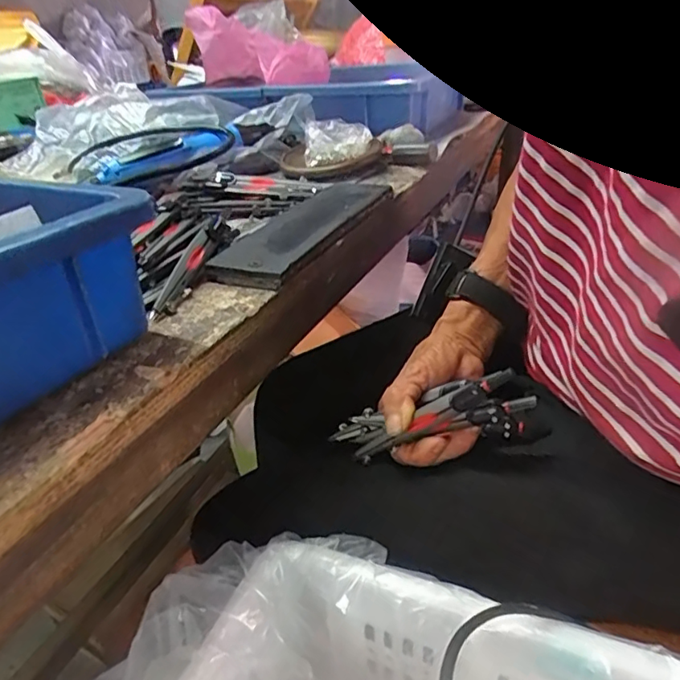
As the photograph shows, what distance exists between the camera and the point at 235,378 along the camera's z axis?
1.003ft

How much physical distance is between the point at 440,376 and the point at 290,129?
17.43 inches

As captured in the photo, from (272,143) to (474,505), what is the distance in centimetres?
47.2

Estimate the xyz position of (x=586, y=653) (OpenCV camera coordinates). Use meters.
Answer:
(0.126, 0.160, 0.263)

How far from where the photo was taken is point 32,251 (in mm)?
208

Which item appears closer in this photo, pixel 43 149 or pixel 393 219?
pixel 393 219

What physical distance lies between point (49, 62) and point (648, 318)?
125.1 cm

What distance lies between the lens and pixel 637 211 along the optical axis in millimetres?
219

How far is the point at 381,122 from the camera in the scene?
657mm

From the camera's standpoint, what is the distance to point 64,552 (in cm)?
21.2

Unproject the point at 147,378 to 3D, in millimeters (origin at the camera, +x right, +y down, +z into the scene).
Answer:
(-94, 19, 257)

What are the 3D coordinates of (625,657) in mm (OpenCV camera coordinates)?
(143, 159, 258)

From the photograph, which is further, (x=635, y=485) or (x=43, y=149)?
(x=43, y=149)

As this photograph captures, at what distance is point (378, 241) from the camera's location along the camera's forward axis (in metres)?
0.486

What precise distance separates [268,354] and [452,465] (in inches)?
5.63

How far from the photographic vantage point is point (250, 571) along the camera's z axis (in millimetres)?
319

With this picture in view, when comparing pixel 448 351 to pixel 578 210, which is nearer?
pixel 578 210

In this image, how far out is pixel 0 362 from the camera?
22.2 centimetres

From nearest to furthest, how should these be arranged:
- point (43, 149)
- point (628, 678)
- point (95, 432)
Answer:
point (95, 432)
point (628, 678)
point (43, 149)

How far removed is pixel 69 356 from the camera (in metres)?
0.251

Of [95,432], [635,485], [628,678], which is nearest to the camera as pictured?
[95,432]

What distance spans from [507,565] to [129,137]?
0.575m

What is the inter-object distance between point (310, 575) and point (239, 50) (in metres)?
0.765
